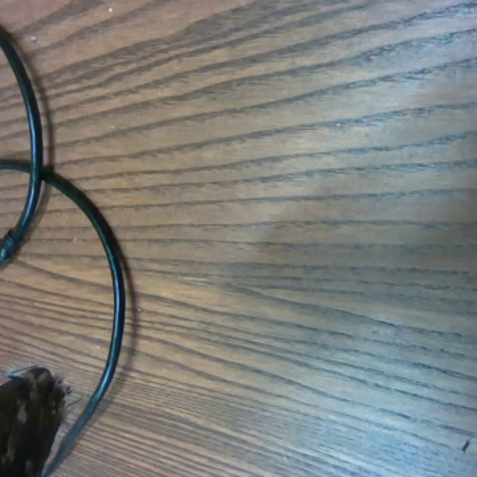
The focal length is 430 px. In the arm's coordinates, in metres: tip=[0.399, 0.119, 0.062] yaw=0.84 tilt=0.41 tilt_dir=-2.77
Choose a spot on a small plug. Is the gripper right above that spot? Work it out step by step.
Small plug: pixel (1, 251)
Where the gripper would land: (348, 290)
Error right in the picture ≈ -0.182 m
Error up in the picture ≈ -0.006 m (as if seen from straight overhead; perspective puts the point's pixel above the landing spot)
Picture right, in the arm's axes = (cos(yaw), sin(yaw)) = (cos(0.84), sin(0.84)) = (0.667, 0.745)
Picture up, in the arm's axes = (-sin(yaw), cos(yaw)) = (-0.745, 0.667)
Move = error right × picture right + error up × picture up = -0.182 × (0.667, 0.745) + (-0.006) × (-0.745, 0.667) = (-0.117, -0.140) m
Target = tip + move = (0.399, 0.119) + (-0.117, -0.140) = (0.282, -0.021) m
Length of the move = √((-0.117)² + (-0.140)²) = 0.182 m
Lined up (within 0.02 m)? 0.182 ≥ 0.02, so no
